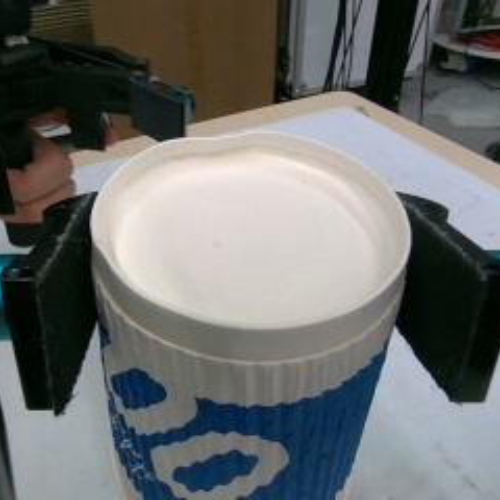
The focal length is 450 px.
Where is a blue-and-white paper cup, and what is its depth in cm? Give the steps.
Position in the image: (251, 228)
Edges: (101, 315), (394, 315)
Apparent span = 394 - 101 = 293 px
Real span ≈ 5.5 cm
Depth = focal length · real span / apparent span = 450 · 5.5 / 293 = 8.4 cm
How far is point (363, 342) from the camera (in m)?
0.079
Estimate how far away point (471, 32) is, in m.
2.485
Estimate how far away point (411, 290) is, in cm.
9.5
